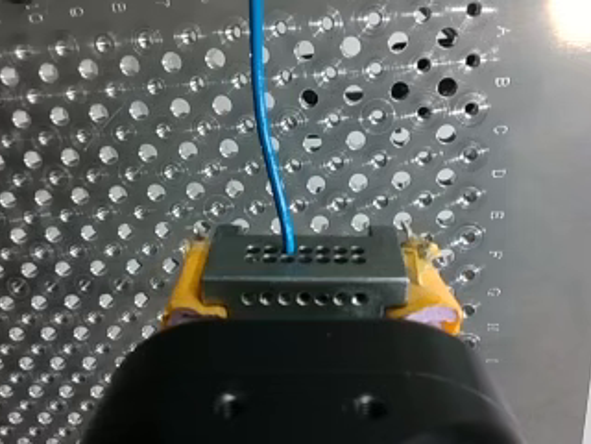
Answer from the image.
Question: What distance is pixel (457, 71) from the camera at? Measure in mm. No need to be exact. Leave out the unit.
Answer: 236

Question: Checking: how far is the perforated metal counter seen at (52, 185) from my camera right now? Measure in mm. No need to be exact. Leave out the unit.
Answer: 283

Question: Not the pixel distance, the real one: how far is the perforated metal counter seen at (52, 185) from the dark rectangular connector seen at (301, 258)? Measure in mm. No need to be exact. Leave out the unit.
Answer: 199

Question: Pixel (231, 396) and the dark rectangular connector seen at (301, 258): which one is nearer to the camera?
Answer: pixel (231, 396)

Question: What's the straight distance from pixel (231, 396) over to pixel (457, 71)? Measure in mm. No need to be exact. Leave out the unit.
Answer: 198

